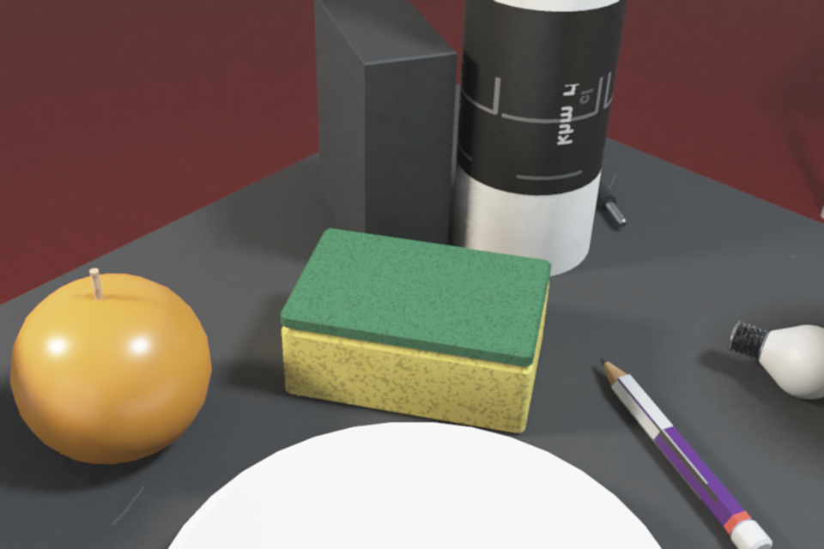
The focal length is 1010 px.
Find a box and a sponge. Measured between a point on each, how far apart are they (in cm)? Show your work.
Box: at (384, 118), depth ≈ 37.6 cm
Sponge: at (417, 328), depth ≈ 33.1 cm
Difference across the image ≈ 7.7 cm
Depth difference = 37.6 − 33.1 = 4.5 cm
Straight-line distance = √(difference across the image² + depth difference²) = √(7.7² + 4.5²) = 8.9 cm
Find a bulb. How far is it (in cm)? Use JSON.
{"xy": [786, 356], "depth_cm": 35.2}
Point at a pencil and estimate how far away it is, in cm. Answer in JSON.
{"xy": [687, 462], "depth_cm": 32.5}
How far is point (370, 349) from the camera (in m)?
0.34
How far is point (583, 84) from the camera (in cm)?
37.0
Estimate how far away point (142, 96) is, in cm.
215.3
